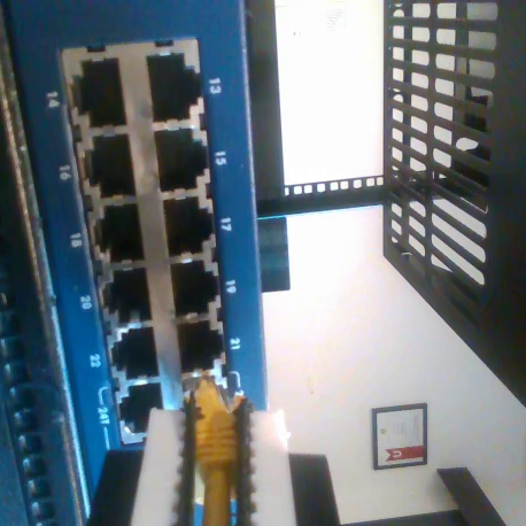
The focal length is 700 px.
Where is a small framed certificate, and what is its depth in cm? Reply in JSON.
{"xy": [397, 425], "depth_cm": 379.0}
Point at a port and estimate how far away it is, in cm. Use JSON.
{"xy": [182, 154], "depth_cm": 14.3}
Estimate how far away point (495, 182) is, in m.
0.377
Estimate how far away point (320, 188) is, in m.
0.917
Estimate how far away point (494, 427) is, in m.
3.754
